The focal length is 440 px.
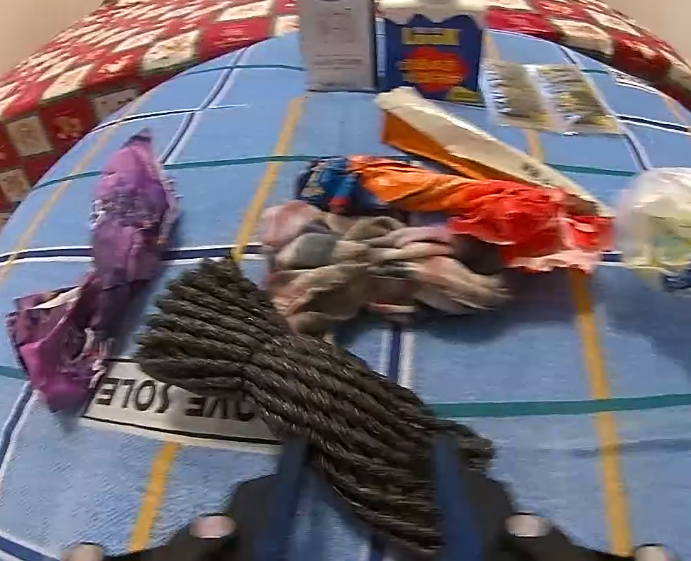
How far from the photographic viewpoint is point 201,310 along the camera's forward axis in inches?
5.51

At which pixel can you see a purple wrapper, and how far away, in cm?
(111, 254), 17.8 cm

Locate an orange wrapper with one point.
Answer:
(474,203)

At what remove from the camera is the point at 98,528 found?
0.381 feet

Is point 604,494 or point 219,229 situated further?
point 219,229

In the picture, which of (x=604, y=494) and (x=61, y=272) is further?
(x=61, y=272)

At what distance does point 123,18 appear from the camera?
2.849 feet

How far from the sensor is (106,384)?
0.16 metres

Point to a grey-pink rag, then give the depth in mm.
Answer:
(367,267), 160 mm

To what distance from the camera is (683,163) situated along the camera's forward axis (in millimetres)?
236

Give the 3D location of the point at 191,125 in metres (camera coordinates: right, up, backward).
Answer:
(-0.114, 0.117, -0.298)

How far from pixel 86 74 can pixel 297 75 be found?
0.44 m

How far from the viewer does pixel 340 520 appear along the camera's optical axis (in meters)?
0.12

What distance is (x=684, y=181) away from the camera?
13.5 cm

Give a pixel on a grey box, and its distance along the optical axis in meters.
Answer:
(336,6), 0.273 meters

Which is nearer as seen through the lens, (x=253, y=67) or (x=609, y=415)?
(x=609, y=415)

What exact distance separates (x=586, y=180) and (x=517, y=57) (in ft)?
0.62

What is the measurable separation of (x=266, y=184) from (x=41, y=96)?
0.60 metres

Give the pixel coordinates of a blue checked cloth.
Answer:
(509,367)

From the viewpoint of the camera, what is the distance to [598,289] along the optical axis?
0.17 metres

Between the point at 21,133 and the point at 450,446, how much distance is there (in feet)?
2.67

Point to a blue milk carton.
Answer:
(430, 48)

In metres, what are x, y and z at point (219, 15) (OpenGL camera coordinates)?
(-0.201, 0.425, -0.583)
